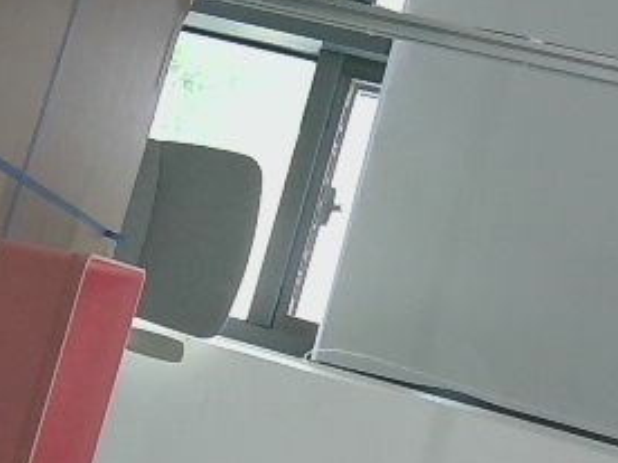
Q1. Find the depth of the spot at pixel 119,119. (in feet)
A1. 4.3

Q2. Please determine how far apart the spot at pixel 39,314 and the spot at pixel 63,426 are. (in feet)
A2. 0.9

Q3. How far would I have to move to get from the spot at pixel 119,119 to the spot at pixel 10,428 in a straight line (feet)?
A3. 1.6

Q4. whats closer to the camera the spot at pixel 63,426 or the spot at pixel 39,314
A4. spot at pixel 39,314

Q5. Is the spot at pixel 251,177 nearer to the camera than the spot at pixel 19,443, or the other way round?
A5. spot at pixel 19,443

